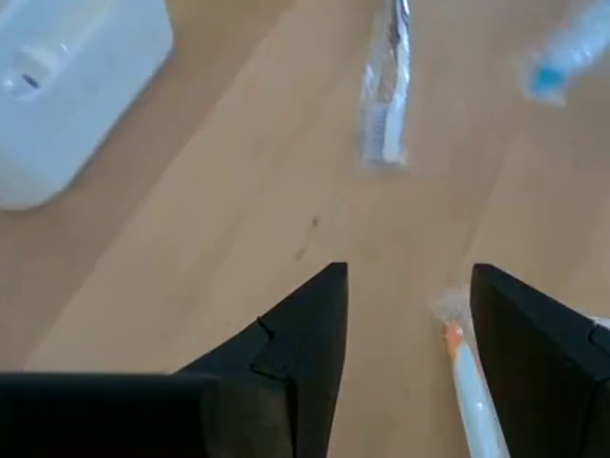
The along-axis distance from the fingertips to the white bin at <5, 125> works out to 6.3cm.
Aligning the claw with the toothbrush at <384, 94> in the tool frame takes 0.1cm left and 2.5cm up.
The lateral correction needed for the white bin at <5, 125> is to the left.
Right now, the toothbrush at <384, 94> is 14.9cm from the gripper tips.
